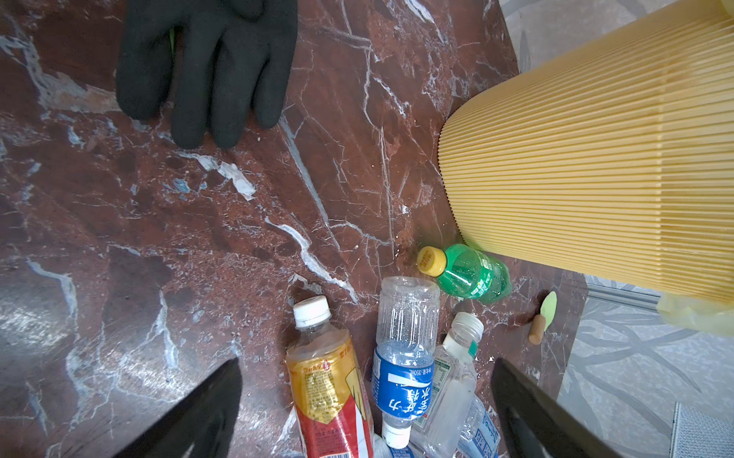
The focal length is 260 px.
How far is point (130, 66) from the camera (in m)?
0.148
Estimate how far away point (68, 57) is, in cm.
14.8
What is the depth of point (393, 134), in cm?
29.5
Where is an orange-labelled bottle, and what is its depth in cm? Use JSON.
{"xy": [329, 392], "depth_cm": 20.0}
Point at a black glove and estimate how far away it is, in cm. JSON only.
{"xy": [214, 66], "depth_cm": 17.9}
